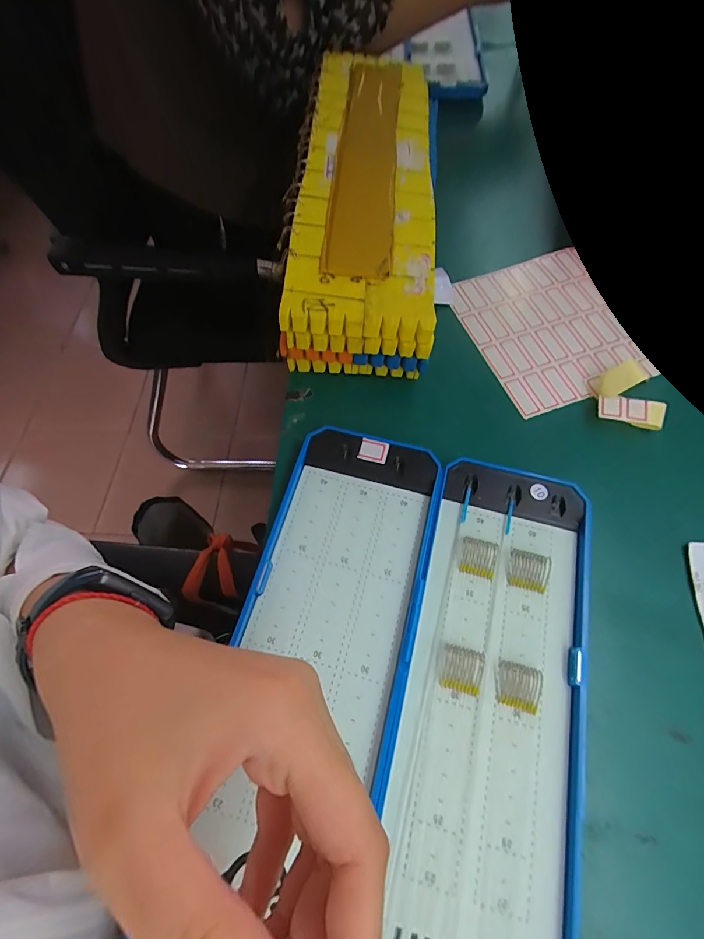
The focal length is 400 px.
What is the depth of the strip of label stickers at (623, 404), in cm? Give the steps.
Endpoints: (597, 405), (666, 405)
Physical size ≈ 4.7 cm
Size in the image = 666 - 597 = 69 px
Distance from the camera = focal length × physical size / size in the image = 400 × 4.7 / 69 = 27.2 cm
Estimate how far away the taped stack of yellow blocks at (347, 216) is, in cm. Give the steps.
Endpoints: (371, 58), (355, 374)
Physical size ≈ 26.1 cm
Size in the image = √((371 - 355)² + (374 - 58)²) = 316 px
Distance from the camera = focal length × physical size / size in the image = 400 × 26.1 / 316 = 33.0 cm
